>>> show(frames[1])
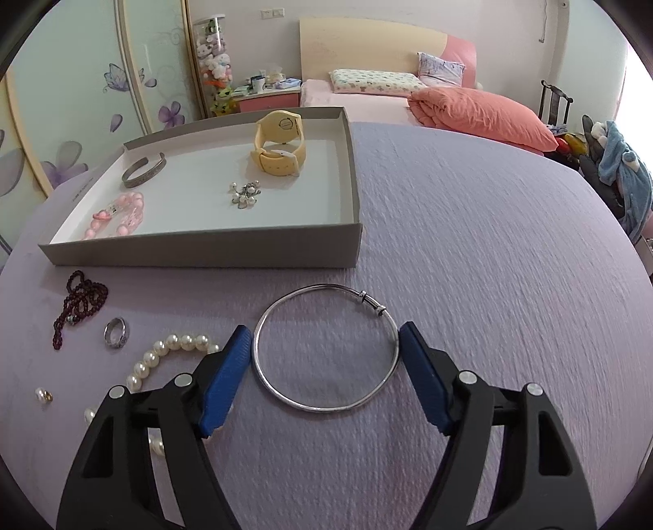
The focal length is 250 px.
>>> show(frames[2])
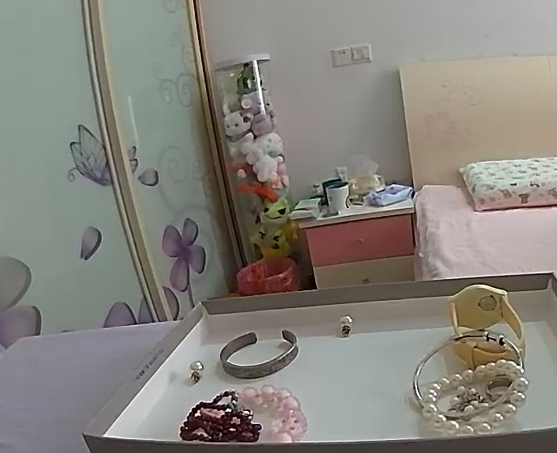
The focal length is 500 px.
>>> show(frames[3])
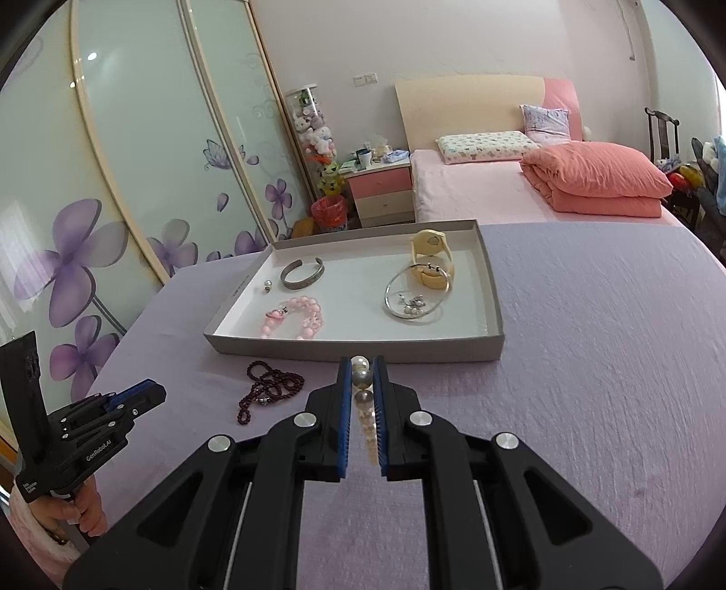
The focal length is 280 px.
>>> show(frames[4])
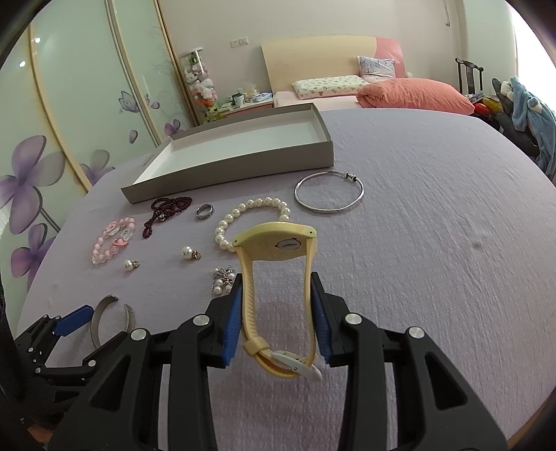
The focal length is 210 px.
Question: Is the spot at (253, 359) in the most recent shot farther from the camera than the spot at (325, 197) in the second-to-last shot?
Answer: no

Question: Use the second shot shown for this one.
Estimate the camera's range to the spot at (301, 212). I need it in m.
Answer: 2.089 m

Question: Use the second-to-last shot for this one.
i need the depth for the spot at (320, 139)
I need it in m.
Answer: 1.827 m

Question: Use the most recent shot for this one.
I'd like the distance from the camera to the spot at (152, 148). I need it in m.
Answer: 1.330 m

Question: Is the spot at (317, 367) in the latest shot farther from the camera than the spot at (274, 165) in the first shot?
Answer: no

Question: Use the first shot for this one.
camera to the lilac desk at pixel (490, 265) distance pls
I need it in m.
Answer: 0.150 m

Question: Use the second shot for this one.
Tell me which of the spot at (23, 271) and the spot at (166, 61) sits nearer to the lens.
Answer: the spot at (23, 271)

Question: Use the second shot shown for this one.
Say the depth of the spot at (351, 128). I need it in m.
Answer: 2.263 m

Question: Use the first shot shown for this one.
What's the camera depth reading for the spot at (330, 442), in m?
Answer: 0.091 m

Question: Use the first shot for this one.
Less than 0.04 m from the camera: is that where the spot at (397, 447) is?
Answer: no

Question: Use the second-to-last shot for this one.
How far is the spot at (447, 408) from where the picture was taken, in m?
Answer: 0.204 m

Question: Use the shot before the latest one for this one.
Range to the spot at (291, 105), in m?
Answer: 1.723 m

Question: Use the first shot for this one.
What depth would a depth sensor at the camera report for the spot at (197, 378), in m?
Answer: 0.074 m

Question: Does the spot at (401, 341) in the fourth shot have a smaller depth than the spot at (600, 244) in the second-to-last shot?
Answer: yes

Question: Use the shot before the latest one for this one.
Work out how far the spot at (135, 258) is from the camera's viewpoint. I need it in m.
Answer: 0.730 m

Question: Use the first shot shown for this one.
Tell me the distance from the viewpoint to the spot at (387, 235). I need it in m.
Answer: 0.166 m

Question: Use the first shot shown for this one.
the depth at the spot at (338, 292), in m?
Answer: 0.139 m

